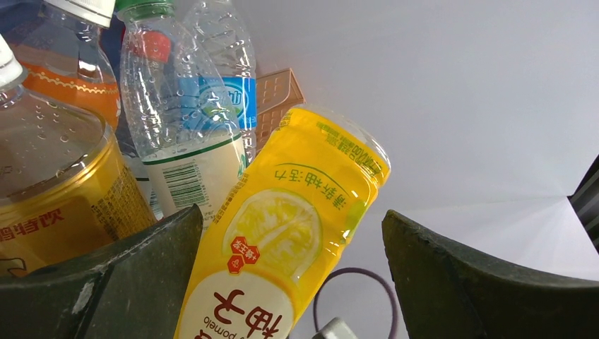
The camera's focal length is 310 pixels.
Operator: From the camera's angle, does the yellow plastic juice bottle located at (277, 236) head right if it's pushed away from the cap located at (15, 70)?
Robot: yes
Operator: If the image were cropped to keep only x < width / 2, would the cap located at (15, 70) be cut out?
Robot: no
